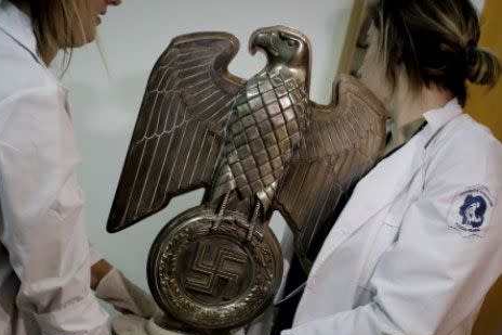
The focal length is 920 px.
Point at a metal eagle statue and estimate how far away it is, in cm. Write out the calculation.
Location: (248, 139)
Opposite edges: (131, 141), (384, 137)
Size in pixels = sqrt((384 - 131)^2 + (141 - 137)^2) = 253 px
Real size ≈ 42.1 cm
Distance from the camera = focal length * real size / size in pixels = 920 * 42.1 / 253 = 153.1 cm
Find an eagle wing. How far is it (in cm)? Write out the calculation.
Location: (176, 126)
Opposite edges: (118, 230), (220, 33)
Size in pixels = sqrt((220 - 118)^2 + (230 - 33)^2) = 222 px
Real size ≈ 36.8 cm
Distance from the camera = focal length * real size / size in pixels = 920 * 36.8 / 222 = 152.5 cm
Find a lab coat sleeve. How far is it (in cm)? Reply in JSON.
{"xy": [43, 218], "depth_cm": 125.5}
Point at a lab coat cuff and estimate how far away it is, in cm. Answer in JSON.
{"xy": [74, 330], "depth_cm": 132.9}
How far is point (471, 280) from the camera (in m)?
1.426
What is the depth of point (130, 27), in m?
1.876
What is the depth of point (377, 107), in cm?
159.9
